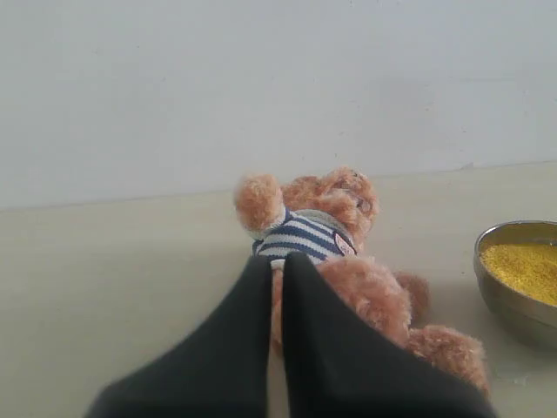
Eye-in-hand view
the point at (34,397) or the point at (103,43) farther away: the point at (103,43)
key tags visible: no
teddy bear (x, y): (322,236)
